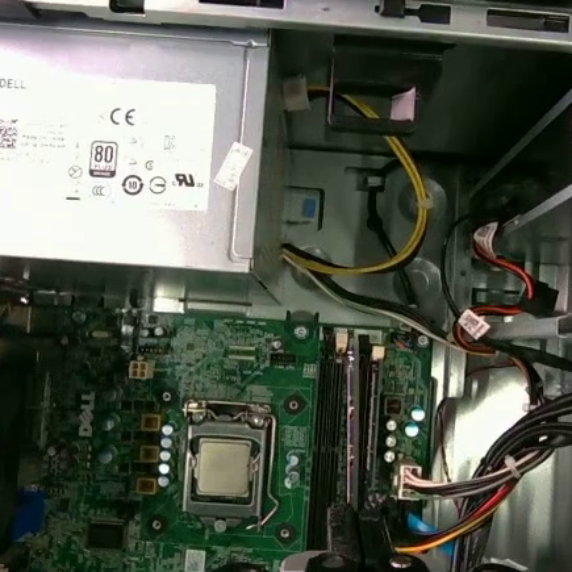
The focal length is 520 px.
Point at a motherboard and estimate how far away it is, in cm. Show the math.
Position in the image: (192, 430)
Opposite edges: (42, 451), (392, 470)
Span in the image = sqrt((392 - 42)**2 + (470 - 451)**2) = 351 px
Actual span ~ 20.5 cm
Depth = focal length * actual span / span in the image = 520 * 20.5 / 351 = 30.4 cm
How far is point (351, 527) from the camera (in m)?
0.14
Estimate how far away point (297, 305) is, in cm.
32.1
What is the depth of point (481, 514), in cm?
25.5
